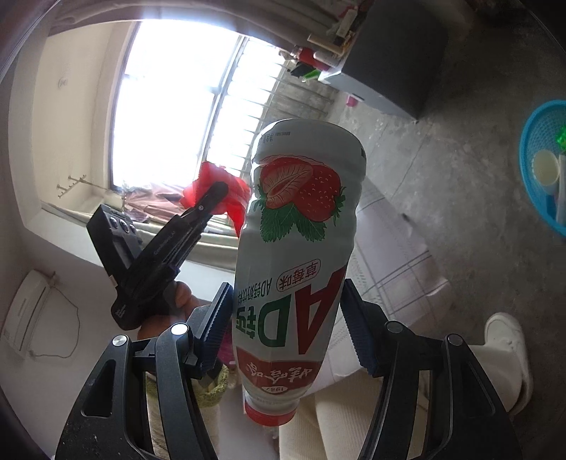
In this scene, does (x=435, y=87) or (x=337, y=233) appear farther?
(x=435, y=87)

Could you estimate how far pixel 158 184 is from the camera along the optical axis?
1.94 metres

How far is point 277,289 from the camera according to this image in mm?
90

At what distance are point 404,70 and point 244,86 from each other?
61.61 inches

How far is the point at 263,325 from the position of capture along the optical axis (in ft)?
0.30

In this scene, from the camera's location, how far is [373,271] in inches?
7.22

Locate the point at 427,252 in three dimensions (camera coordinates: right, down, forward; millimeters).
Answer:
(116, 17, 156)

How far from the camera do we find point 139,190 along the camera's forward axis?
70.37 inches

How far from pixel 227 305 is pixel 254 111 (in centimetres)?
214.6

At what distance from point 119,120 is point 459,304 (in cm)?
314.6

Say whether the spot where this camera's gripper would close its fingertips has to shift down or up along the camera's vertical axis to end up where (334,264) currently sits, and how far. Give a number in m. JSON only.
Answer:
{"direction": "up", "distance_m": 0.022}

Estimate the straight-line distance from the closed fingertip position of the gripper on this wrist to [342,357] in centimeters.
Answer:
10.9

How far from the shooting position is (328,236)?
0.308 ft

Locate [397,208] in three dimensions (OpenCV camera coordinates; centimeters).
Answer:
(43.3, -9.5, 79.1)

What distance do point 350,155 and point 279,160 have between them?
34mm

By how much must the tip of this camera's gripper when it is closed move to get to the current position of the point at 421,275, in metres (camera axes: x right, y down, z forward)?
(0.104, -0.003, 0.018)

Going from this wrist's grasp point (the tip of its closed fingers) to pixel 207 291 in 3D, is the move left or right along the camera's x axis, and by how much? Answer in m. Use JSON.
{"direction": "left", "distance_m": 0.535}

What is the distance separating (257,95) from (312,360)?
7.103 ft

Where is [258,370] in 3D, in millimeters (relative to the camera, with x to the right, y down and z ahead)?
(-15, 67, 91)

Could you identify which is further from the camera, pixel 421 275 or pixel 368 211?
pixel 368 211

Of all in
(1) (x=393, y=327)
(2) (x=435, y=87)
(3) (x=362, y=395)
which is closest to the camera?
(1) (x=393, y=327)

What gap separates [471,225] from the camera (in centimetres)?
46.0

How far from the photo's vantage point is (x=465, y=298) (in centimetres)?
42.3

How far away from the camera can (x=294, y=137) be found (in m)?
0.10

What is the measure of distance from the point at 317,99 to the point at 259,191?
7.111 feet

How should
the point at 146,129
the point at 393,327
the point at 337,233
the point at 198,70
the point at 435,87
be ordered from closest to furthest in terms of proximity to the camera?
the point at 393,327
the point at 337,233
the point at 435,87
the point at 198,70
the point at 146,129

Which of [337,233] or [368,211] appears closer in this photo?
[337,233]
